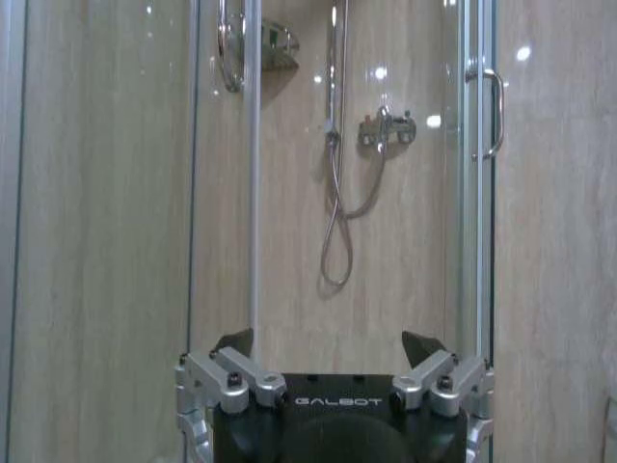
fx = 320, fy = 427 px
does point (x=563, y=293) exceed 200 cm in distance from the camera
Nope
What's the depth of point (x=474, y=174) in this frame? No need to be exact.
69 cm
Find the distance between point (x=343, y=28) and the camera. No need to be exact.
118 cm
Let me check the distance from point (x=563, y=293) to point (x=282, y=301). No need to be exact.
90 cm
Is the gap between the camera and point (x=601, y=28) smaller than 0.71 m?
Nope
